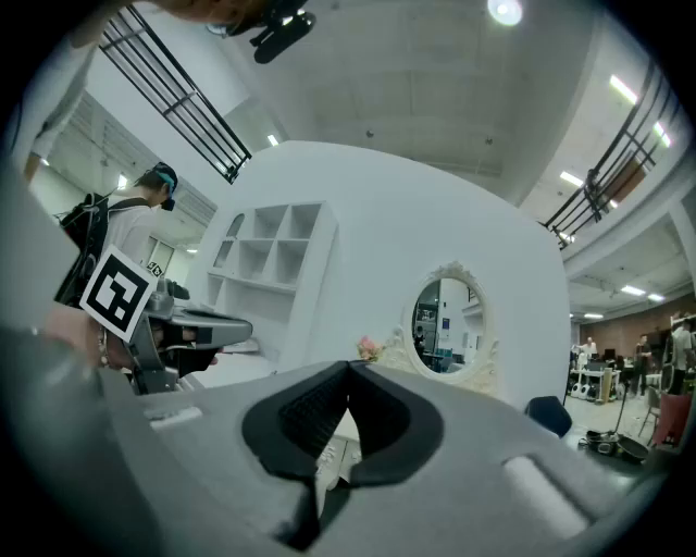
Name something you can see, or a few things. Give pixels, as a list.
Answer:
- mirror [445, 321]

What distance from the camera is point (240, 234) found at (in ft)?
3.896

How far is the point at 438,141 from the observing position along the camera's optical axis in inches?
121.96

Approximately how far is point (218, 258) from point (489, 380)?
212.3 centimetres

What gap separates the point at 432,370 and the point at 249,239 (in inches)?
60.06

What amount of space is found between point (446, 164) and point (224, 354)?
558.1 cm

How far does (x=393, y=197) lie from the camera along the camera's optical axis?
4.166ft

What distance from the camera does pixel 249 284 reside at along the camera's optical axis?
44.18 inches

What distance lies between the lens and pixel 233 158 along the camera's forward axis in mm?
2387

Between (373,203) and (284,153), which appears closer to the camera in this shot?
(373,203)

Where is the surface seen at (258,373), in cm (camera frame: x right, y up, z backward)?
(-52.8, -54.8, -79.5)

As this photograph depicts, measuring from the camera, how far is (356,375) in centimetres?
9.3

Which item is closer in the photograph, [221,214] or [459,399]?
[459,399]

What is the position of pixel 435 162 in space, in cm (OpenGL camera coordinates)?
(229.3, 311.0, -356.9)

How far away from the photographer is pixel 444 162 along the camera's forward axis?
3.478 meters

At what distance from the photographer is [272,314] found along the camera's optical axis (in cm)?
113.2

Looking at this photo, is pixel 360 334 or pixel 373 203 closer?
pixel 360 334

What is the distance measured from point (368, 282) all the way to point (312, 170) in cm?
150.0
